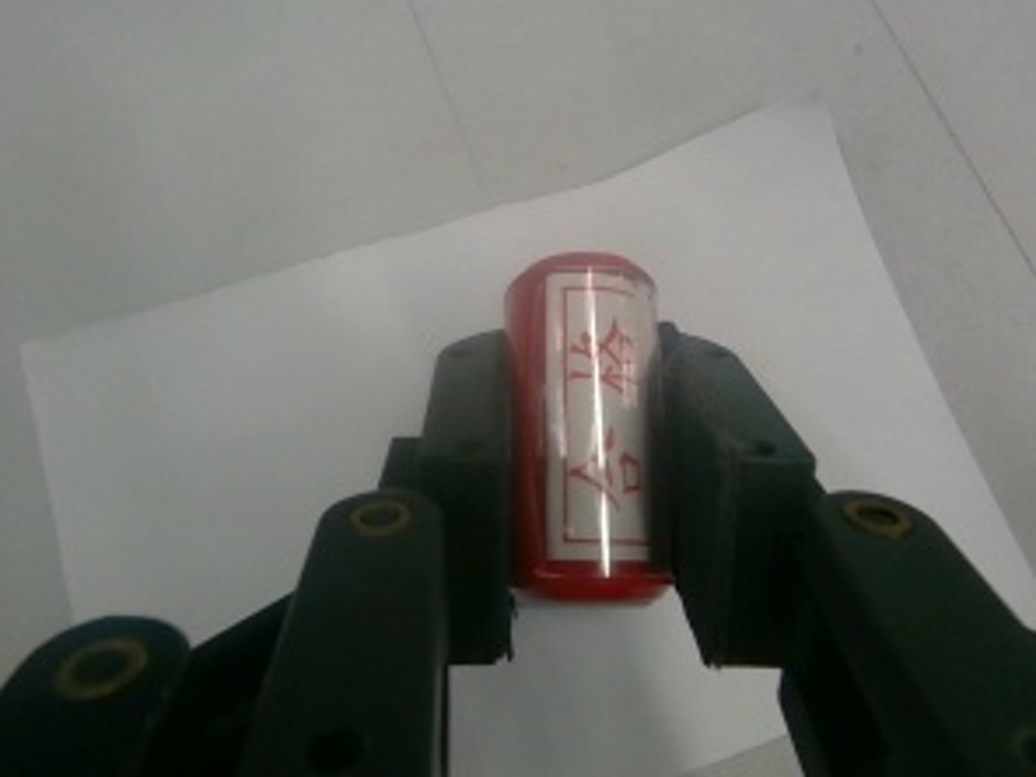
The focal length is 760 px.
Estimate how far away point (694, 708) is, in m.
0.12
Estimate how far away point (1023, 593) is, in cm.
12.6
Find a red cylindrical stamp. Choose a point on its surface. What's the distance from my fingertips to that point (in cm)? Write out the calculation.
Where the fingertips would meet: pixel (573, 400), depth ≈ 11.2 cm
Red cylindrical stamp: pixel (579, 299), depth ≈ 9.5 cm
Forward = object depth - fingertip depth = 9.5 - 11.2 = -1.7 cm
Right of the fingertips ≈ -0.1 cm
Down from the fingertips ≈ -1.4 cm
Straight-line distance = √(forward² + right² + down²) = √((-1.7)² + (-0.1)² + (-1.4)²) = 2.2 cm
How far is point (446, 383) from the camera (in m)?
0.09
